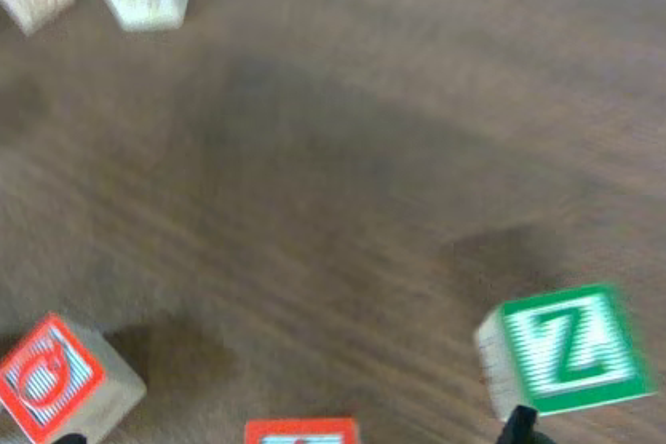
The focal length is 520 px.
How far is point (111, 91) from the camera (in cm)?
23.6
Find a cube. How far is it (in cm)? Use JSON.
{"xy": [564, 364], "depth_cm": 13.4}
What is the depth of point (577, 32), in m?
0.201
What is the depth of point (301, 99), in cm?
21.5
